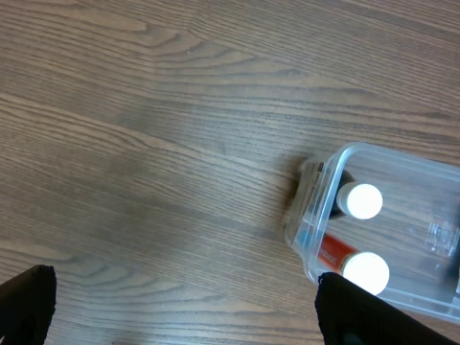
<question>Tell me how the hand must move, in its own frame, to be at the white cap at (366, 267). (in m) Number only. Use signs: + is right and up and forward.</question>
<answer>[+0.137, -0.094, +0.107]</answer>
